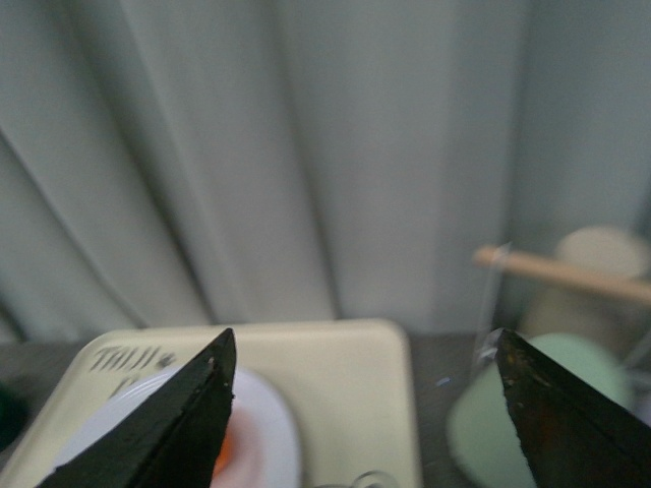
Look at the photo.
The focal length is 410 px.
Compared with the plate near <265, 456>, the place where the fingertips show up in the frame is higher.
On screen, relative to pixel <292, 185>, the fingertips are lower.
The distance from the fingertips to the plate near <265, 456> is 33 cm.
